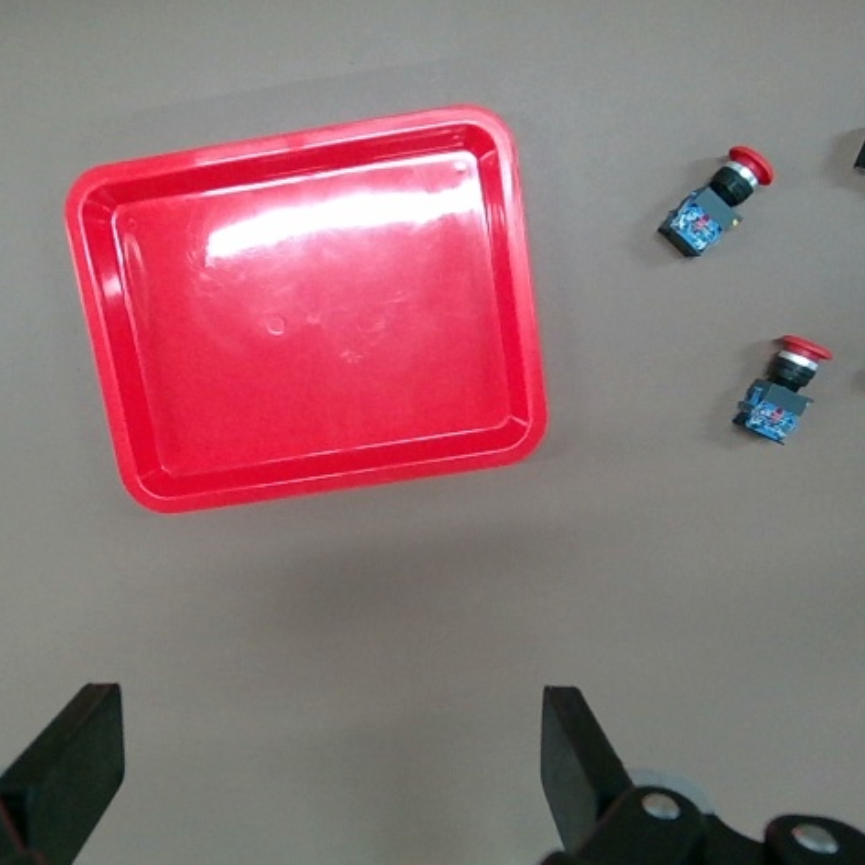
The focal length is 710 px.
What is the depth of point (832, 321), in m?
0.553
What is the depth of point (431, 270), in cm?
54.8
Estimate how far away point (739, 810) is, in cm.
62.3
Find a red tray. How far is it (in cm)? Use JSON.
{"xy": [310, 305], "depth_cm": 55.4}
